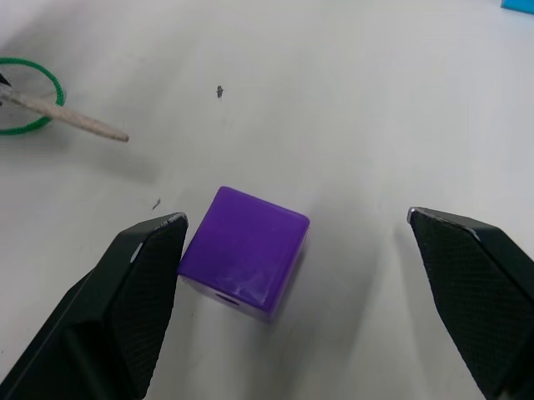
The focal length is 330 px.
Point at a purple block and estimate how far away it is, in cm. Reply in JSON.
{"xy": [244, 252], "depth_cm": 8.8}
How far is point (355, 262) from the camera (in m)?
0.11
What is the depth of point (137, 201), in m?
0.12
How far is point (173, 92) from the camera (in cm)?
14.7
